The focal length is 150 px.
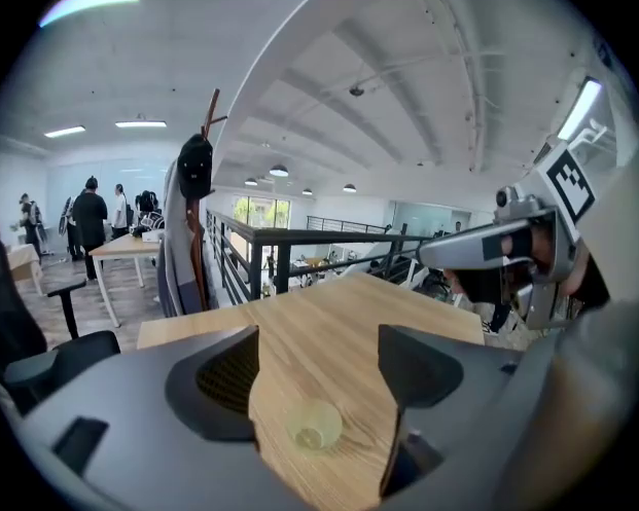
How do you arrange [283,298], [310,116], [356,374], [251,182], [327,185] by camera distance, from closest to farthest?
[356,374], [283,298], [310,116], [251,182], [327,185]

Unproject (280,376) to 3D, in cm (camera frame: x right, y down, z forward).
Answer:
(-8.8, 27.6, 29.4)

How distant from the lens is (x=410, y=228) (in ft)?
20.107

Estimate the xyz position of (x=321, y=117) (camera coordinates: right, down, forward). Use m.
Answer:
(0.057, -3.454, 3.097)

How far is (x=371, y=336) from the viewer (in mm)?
462

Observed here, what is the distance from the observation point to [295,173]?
21.079 ft

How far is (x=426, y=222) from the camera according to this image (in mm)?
5647

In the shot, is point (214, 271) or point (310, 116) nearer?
point (214, 271)

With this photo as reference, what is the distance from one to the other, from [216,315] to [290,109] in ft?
14.289

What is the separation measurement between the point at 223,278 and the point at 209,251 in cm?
189.1

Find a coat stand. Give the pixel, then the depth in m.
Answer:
[197,219], 0.613 m

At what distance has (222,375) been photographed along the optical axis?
49 mm

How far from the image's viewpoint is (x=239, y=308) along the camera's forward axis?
512 millimetres

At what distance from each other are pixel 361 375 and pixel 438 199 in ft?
20.879

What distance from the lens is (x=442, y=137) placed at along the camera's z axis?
105.75 inches

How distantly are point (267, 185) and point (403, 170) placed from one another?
18.226 feet

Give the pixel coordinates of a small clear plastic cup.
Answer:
(315, 427)

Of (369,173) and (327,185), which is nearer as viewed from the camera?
(369,173)

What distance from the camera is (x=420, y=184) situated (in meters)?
4.813
